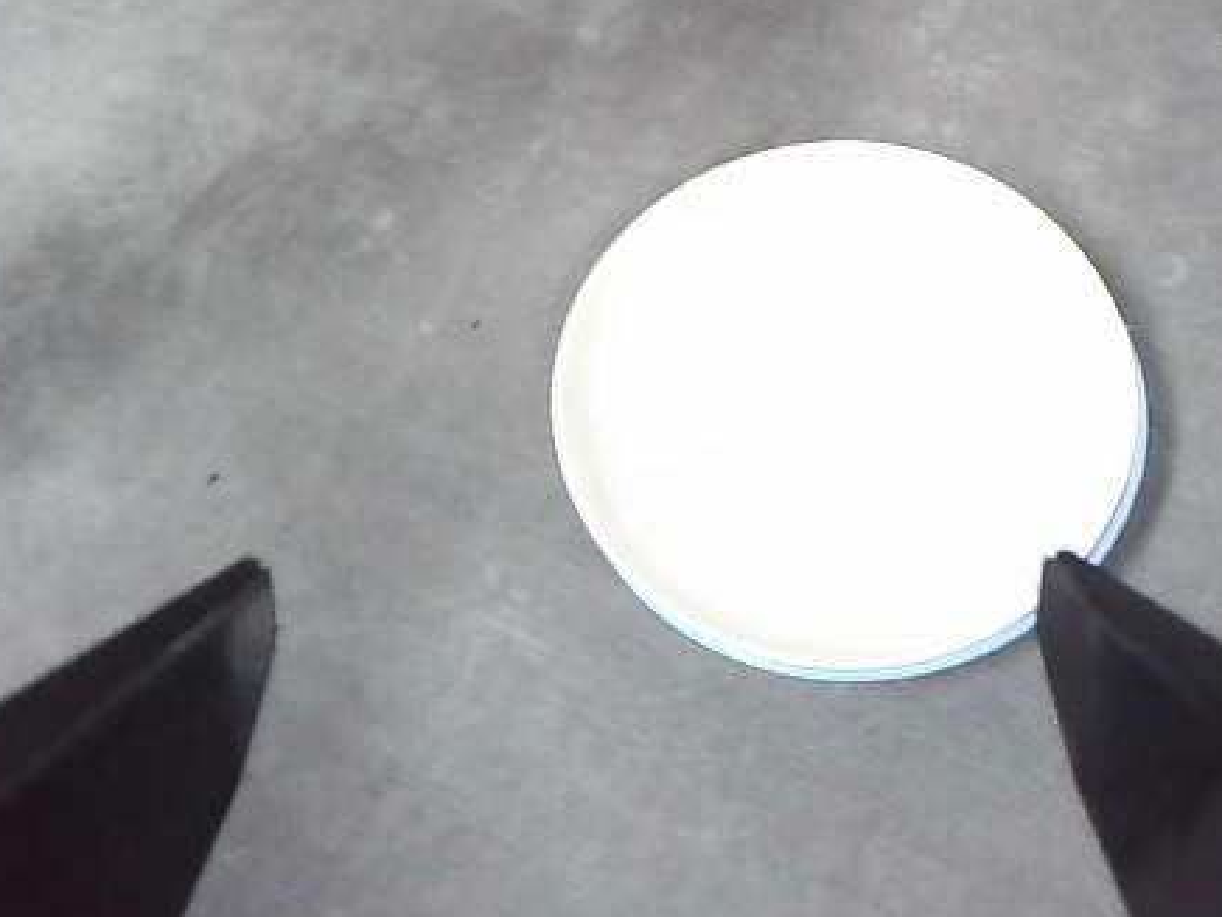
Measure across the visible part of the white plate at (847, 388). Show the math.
Real size ≈ 20.7 cm
Edge pixels: (650, 606), (1043, 213)
Apparent size = sqrt((1043 - 650)^2 + (606 - 213)^2) = 556 px
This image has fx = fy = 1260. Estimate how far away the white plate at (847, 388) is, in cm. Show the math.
Distance = focal length * real size / apparent size = 1260 * 20.7 / 556 = 46.9 cm
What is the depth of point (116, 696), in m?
0.093
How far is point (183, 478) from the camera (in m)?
0.515
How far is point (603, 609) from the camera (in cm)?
44.9
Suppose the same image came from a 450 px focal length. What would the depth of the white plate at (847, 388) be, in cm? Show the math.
Distance = focal length * real size / apparent size = 450 * 20.7 / 556 = 16.8 cm
